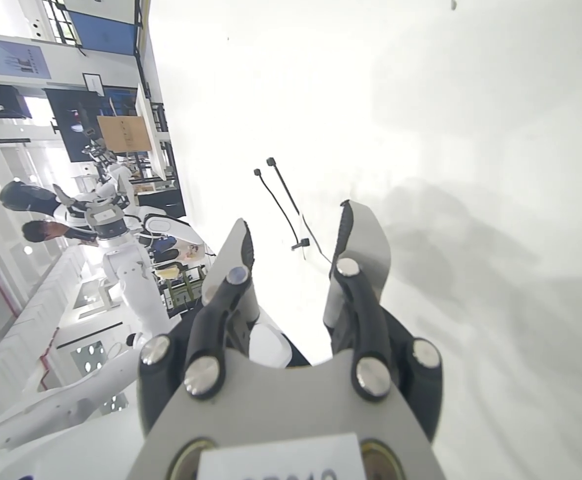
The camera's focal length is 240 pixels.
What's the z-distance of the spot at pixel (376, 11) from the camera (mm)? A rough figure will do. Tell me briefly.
Estimated at 99 millimetres.
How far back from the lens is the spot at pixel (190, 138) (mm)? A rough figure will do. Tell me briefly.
Roughly 471 millimetres from the viewpoint.
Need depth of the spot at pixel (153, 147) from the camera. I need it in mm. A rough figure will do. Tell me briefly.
1461 millimetres, roughly.
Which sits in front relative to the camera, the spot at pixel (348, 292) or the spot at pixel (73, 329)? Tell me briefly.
The closer one is the spot at pixel (348, 292).
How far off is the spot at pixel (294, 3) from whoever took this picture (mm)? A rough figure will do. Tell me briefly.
About 140 millimetres from the camera.
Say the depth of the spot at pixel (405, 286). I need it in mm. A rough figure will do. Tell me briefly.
That's 132 millimetres.
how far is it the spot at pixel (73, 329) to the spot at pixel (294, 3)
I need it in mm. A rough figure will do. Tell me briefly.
Best guess: 5718 millimetres.
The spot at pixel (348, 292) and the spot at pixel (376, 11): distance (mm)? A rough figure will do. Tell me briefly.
Close to 134 millimetres.
